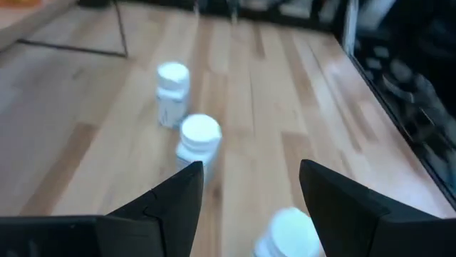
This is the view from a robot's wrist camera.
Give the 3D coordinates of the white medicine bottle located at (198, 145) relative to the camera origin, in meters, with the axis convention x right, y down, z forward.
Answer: (-0.031, 0.015, 0.225)
